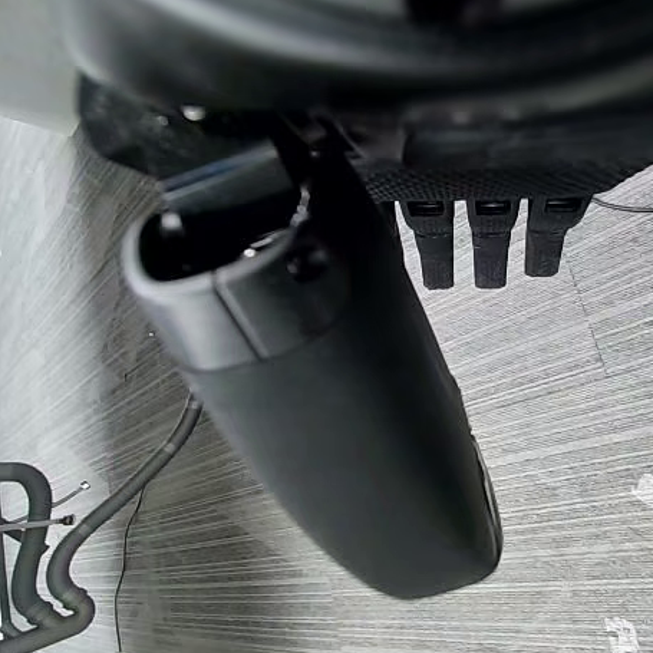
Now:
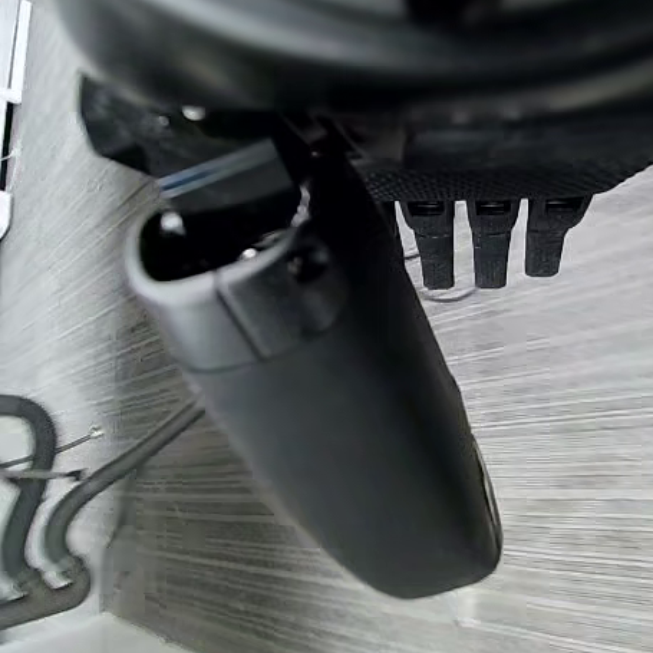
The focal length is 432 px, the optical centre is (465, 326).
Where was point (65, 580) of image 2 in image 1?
[72, 609]
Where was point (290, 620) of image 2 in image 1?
[269, 620]
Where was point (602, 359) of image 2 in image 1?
[462, 368]
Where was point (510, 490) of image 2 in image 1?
hidden
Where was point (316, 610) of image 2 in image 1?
[287, 608]
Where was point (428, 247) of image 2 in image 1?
on the gripper
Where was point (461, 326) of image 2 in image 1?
hidden
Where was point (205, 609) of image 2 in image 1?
[202, 626]
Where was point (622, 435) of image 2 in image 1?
[481, 424]
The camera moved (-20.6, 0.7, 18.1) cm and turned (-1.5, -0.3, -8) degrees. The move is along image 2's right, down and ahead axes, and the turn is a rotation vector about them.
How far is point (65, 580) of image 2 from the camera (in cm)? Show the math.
In image 1: (72, 609)
Lens distortion: too large to triangulate
Depth ≈ 77.5 cm
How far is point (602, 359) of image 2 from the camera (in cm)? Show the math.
In image 1: (462, 368)
Lens distortion: small
Without the rotation = (462, 368) rotated by (1.5, 0.3, 8) degrees = (459, 356)
Shift in x = 459 - 602 = -143 px
Pixels from centre = 459 - 465 = -6 px
Depth = (focal length * move right - pixels from centre * move ahead) / shift = (432 * (-20.6) - (-6) * 18.1) / (-143) = (-8899.2 - (-108.6)) / (-143) = -8790.6 / (-143) = 61.5 cm
